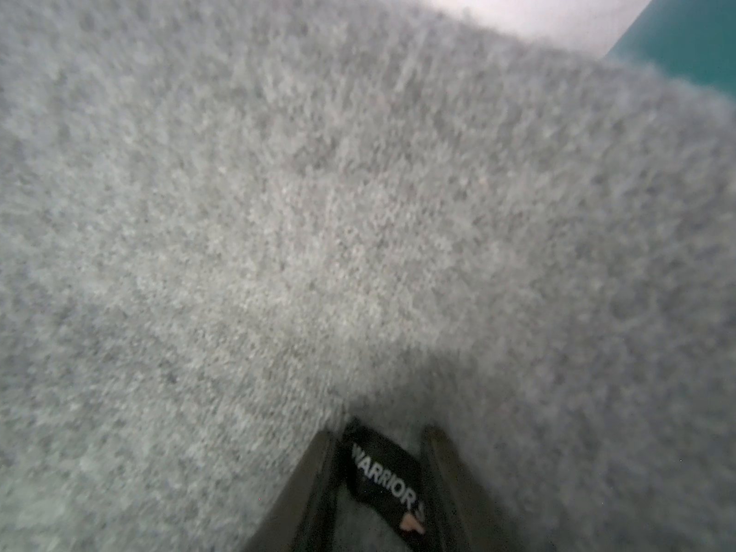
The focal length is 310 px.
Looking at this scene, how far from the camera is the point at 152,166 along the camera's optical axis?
0.096 metres

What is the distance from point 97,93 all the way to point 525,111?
12.4cm

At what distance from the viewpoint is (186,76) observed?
9.1 cm

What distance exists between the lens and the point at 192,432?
0.100 m

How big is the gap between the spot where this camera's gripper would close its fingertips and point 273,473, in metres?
0.034

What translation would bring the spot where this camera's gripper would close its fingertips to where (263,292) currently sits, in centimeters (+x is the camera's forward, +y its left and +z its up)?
(0.1, 3.6, 4.5)

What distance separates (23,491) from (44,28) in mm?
127

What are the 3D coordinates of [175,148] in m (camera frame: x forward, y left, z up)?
(0.095, 0.058, 0.036)

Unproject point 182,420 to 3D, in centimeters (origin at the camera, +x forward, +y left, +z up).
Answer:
(10.0, 5.8, -4.2)

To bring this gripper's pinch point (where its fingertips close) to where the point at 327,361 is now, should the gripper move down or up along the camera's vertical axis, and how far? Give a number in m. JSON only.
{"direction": "up", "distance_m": 0.024}

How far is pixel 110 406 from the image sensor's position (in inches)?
3.94

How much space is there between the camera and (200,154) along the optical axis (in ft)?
0.309

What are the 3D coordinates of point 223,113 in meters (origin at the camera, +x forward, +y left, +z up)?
(0.092, 0.042, 0.045)

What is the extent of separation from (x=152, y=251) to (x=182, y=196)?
0.019m

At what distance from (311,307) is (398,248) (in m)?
0.032

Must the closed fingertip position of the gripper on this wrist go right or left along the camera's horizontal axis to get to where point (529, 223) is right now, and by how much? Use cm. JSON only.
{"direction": "right", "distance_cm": 4.1}

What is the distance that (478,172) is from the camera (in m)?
0.086

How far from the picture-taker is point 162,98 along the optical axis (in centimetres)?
9.2

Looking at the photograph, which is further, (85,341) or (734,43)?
(85,341)

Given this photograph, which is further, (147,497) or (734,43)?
(147,497)

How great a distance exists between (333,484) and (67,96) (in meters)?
0.131

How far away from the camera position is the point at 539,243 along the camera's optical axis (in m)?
0.083

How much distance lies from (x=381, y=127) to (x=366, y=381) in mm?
72

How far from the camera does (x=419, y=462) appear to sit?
0.090 m
